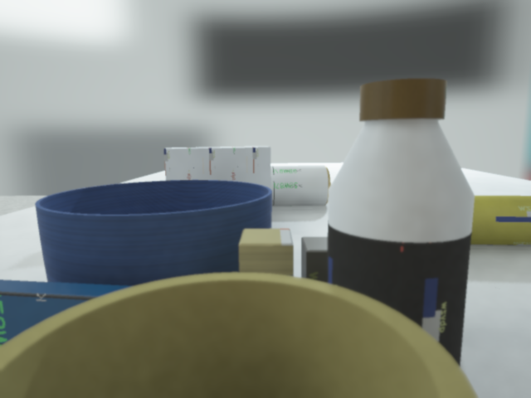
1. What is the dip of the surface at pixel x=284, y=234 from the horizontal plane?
0 degrees
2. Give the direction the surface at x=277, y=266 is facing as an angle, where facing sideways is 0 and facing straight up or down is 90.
0 degrees
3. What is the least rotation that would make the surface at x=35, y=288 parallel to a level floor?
0 degrees
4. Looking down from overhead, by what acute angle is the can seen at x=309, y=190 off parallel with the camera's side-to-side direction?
2 degrees
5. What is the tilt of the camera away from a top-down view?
80 degrees
